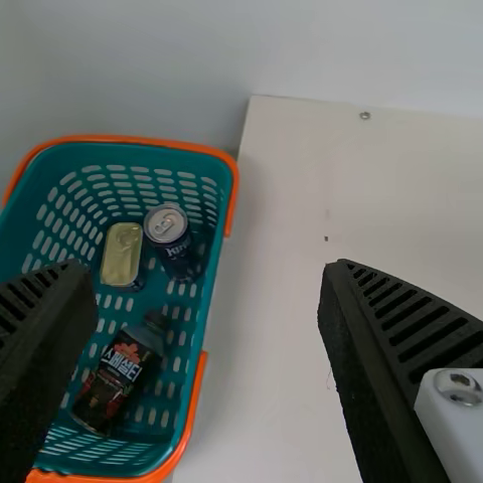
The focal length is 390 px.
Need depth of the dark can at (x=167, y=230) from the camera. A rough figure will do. I'd estimate 49 centimetres.
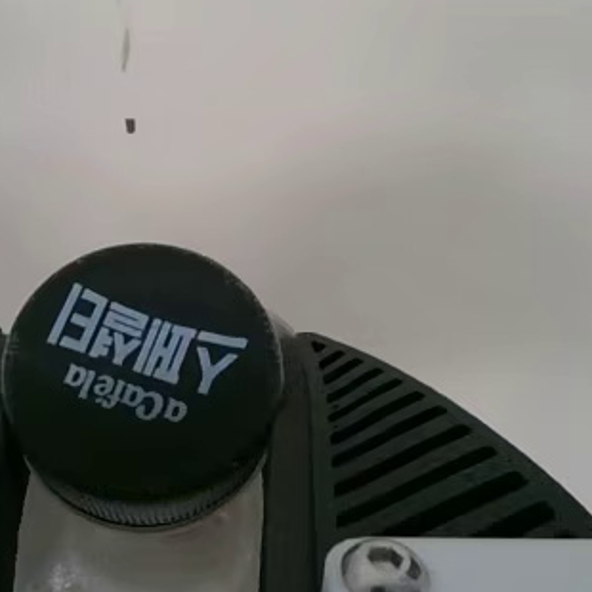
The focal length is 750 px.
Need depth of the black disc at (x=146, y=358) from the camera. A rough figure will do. I'd estimate 11 centimetres.
